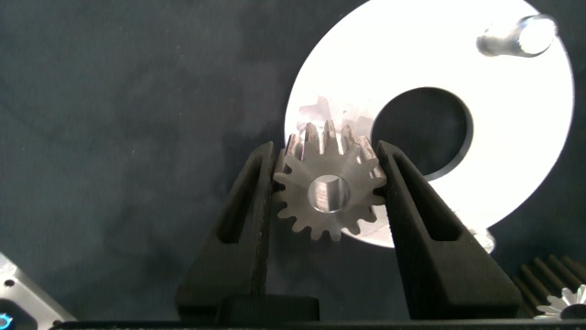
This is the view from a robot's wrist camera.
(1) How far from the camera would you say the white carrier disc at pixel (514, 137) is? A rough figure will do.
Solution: 15 cm
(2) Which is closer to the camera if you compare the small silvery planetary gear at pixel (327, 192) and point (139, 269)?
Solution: the small silvery planetary gear at pixel (327, 192)
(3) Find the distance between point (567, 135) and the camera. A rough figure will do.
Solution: 15 cm
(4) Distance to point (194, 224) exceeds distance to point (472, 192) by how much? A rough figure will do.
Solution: 3 cm
